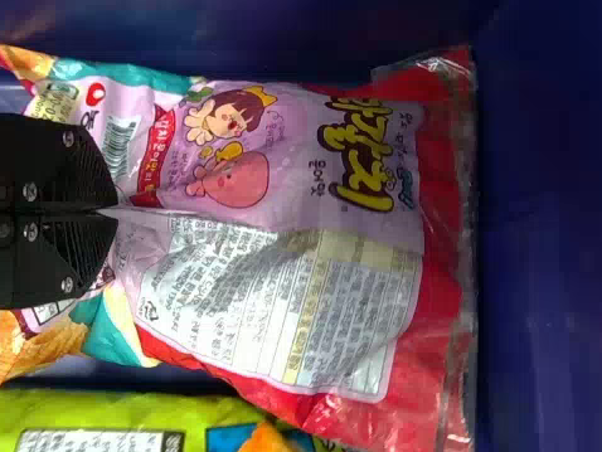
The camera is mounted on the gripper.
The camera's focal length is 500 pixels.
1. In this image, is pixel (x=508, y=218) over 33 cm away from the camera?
No
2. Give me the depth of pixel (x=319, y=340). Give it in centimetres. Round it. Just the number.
17
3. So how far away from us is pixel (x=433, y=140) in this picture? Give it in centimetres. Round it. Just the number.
20
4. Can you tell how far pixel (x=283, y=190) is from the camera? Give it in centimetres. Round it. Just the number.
18
